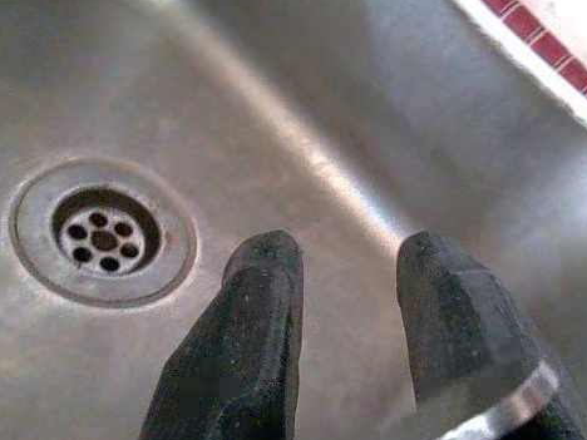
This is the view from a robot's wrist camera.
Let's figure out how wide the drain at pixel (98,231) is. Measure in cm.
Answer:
8.8
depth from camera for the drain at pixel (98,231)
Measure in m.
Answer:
0.259
